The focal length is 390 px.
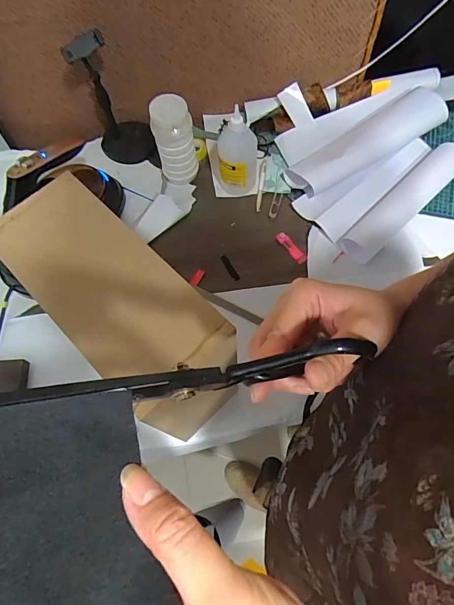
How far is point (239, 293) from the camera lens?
0.767 m

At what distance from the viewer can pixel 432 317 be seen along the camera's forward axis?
0.244 metres

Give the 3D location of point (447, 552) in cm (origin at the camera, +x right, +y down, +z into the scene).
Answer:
(9.3, 10.6, 16.6)

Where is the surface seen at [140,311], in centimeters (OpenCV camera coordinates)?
(-8.7, 0.9, 39.7)

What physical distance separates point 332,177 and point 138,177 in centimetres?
42.3

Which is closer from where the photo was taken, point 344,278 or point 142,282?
point 142,282

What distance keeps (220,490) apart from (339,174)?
0.998 m

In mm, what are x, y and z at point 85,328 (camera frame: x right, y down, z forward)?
(-140, 25, 390)

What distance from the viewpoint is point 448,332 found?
9.11 inches

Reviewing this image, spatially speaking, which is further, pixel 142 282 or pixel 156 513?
pixel 142 282

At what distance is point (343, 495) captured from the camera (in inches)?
9.27

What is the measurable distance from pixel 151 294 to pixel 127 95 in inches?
26.75

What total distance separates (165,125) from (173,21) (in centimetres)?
21.5

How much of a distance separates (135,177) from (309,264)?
432 mm

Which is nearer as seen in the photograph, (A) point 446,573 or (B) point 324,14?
(A) point 446,573

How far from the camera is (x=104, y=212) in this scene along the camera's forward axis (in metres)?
0.439

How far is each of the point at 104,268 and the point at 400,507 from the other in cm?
33.5

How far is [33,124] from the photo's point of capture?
3.051 feet

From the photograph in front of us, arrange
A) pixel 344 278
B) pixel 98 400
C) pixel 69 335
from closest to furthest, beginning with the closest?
pixel 98 400
pixel 69 335
pixel 344 278

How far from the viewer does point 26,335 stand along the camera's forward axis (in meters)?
0.760

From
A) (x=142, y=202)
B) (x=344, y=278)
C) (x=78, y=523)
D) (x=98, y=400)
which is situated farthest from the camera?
(x=142, y=202)

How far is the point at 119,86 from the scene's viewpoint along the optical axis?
2.843 feet

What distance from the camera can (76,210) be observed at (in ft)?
1.440
